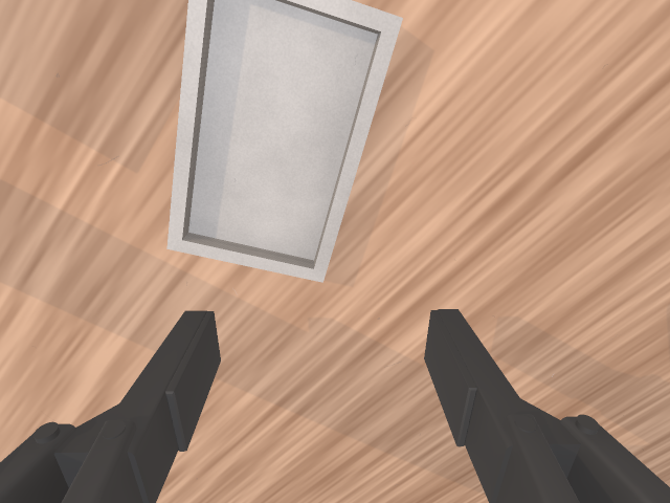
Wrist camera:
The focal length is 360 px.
From the lens, the tray @ (x=273, y=127) is about 13.6 centimetres away.
Along the camera's viewing axis, the spot at (x=290, y=234) is 15.5 centimetres out.
A straight line from the tray @ (x=273, y=127) to the spot at (x=207, y=193) would be 3.8 centimetres long.
The estimated distance from the spot at (x=174, y=228) to the spot at (x=102, y=336) is 8.0 centimetres.
